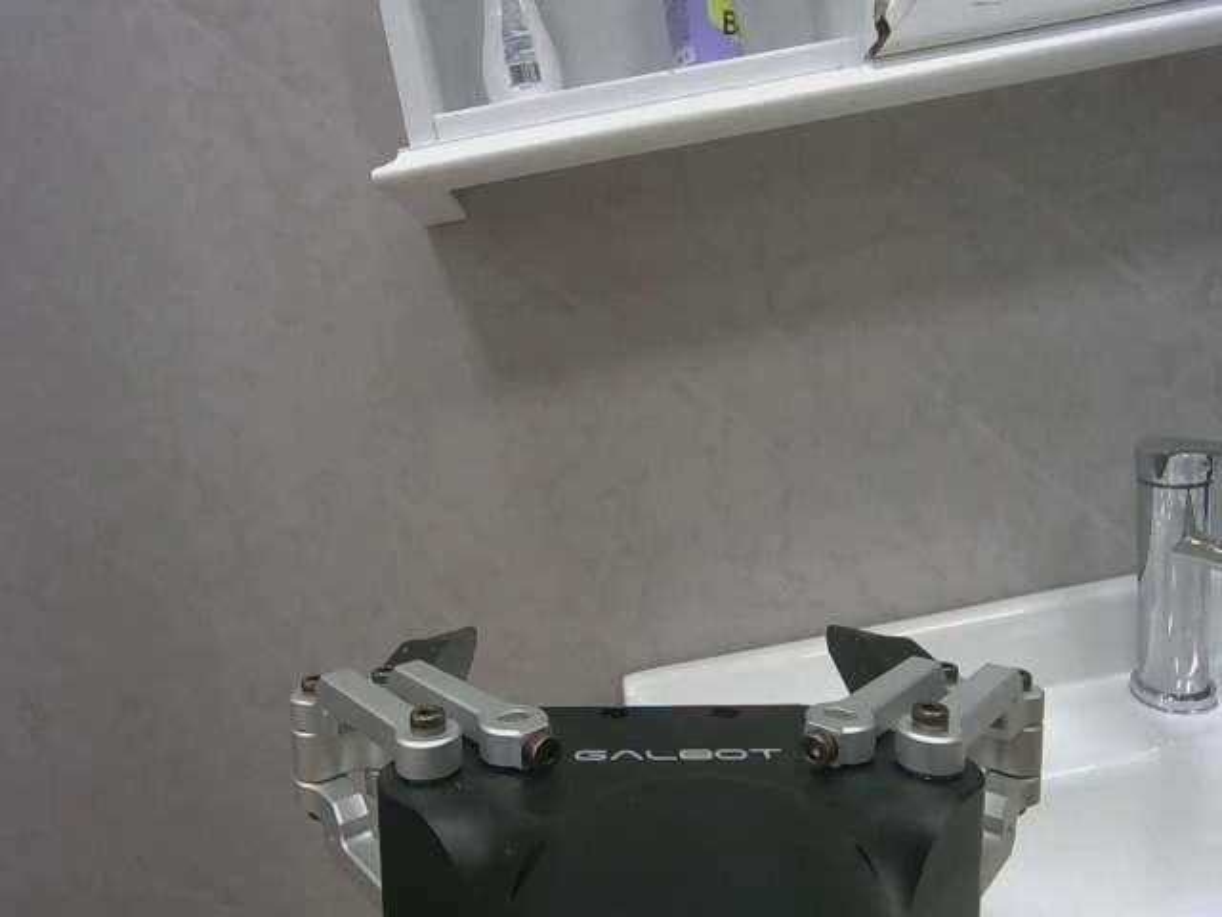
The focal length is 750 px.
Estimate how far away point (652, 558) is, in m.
0.581
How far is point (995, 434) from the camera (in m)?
0.574
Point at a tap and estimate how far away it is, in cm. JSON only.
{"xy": [1177, 469], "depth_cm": 48.6}
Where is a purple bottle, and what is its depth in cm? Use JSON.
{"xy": [707, 33], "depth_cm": 45.2}
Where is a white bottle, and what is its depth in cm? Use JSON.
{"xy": [520, 52], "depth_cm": 45.7}
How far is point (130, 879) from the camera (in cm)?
61.0
